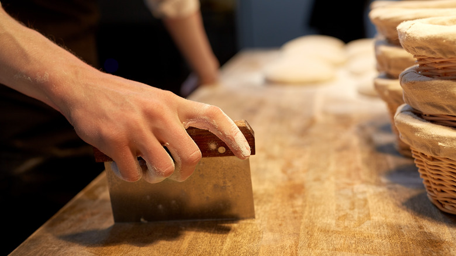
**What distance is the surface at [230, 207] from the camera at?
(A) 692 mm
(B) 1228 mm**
A

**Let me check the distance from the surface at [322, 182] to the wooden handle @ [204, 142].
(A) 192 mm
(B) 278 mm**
A

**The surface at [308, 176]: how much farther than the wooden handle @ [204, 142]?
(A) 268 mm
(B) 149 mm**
B

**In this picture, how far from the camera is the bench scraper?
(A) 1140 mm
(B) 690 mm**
B

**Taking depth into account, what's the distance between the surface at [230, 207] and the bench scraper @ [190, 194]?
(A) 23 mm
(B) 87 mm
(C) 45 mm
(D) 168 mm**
C

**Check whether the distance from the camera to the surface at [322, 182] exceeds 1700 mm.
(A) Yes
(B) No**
B

